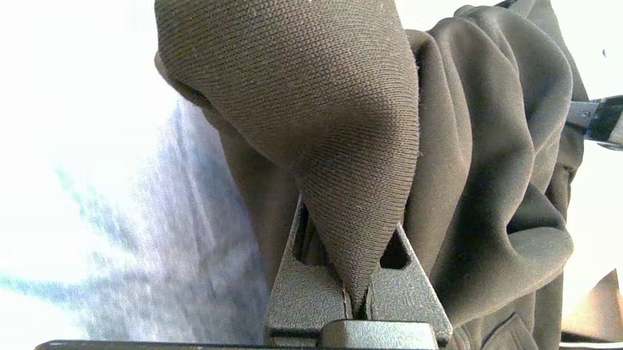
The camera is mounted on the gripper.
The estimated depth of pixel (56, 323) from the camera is 0.143 m.
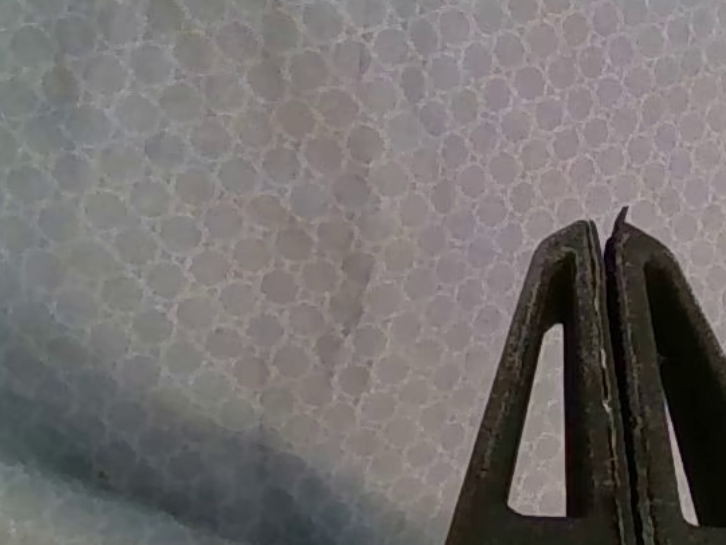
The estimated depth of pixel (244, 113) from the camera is 0.166 m.
